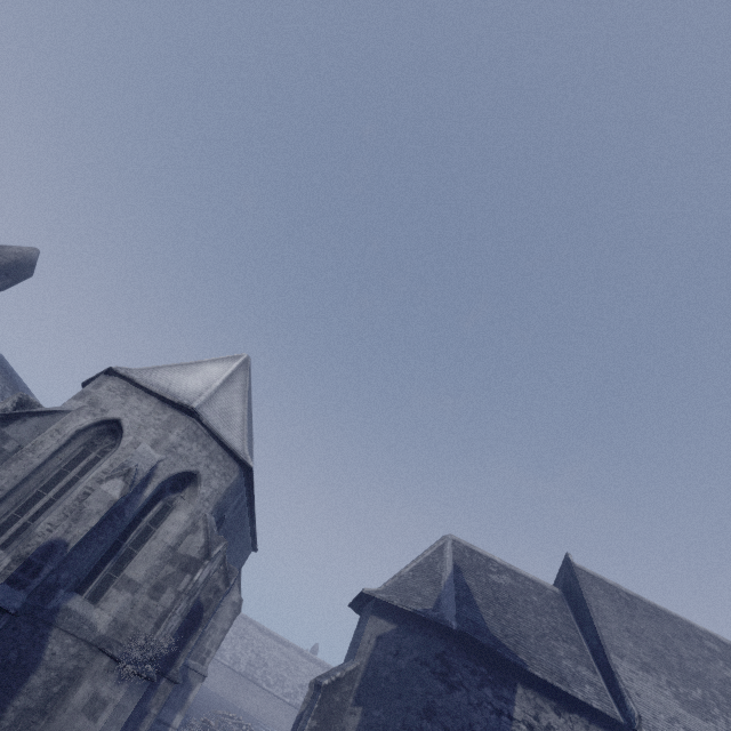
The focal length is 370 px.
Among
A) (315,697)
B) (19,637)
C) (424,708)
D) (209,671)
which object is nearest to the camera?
(19,637)

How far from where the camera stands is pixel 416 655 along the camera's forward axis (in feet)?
42.2

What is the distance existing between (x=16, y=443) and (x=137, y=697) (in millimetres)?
6595

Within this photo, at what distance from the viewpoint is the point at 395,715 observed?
11812 millimetres

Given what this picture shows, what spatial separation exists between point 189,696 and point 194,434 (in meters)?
13.4

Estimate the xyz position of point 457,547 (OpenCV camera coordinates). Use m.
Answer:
(4.47, 8.86, 17.78)

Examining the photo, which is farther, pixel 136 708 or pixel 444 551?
pixel 444 551

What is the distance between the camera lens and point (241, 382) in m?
14.7

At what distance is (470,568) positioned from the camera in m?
16.5

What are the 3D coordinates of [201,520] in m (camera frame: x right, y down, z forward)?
(-4.82, 4.56, 10.76)

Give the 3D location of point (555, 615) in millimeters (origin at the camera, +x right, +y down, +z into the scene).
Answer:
(8272, 10856, 15898)

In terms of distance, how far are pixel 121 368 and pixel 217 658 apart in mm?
56920

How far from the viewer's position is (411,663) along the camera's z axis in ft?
41.8

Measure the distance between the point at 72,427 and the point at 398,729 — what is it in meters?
13.3

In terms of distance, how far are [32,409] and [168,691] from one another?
8626 millimetres

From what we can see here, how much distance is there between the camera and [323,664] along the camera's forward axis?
186ft

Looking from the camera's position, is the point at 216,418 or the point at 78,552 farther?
the point at 216,418

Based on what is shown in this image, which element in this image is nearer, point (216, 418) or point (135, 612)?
point (135, 612)

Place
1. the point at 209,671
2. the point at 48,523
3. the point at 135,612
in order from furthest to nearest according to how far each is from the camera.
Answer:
1. the point at 209,671
2. the point at 135,612
3. the point at 48,523

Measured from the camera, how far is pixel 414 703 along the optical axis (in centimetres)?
1185

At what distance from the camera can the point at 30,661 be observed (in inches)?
296

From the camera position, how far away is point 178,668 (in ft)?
35.1

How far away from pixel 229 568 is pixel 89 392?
737 centimetres
